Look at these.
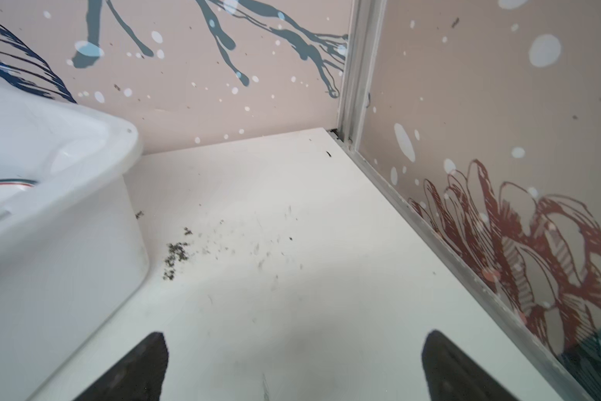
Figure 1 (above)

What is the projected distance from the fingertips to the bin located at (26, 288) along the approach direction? About 50 millimetres
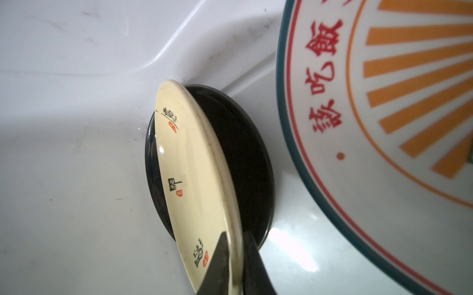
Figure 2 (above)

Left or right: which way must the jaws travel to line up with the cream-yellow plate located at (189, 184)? Left
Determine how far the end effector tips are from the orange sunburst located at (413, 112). About 99 millimetres
